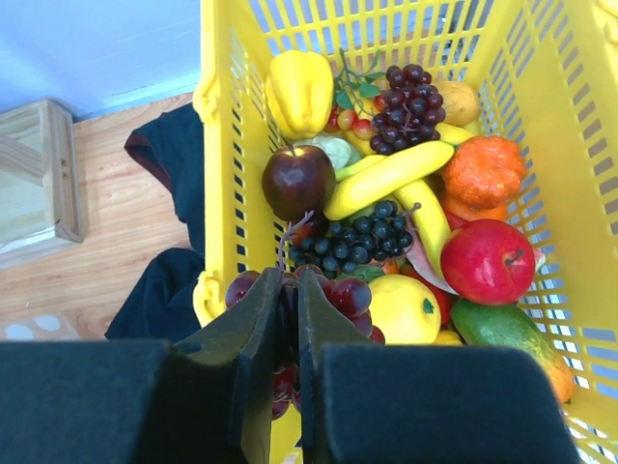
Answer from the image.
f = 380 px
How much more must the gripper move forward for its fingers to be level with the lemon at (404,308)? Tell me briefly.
0.087 metres forward.

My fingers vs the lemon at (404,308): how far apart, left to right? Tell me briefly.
0.096 metres right, roughly.

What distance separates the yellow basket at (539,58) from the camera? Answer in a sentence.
I'd say 0.348 metres.

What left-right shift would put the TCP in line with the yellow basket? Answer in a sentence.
I'd say 0.225 metres right.

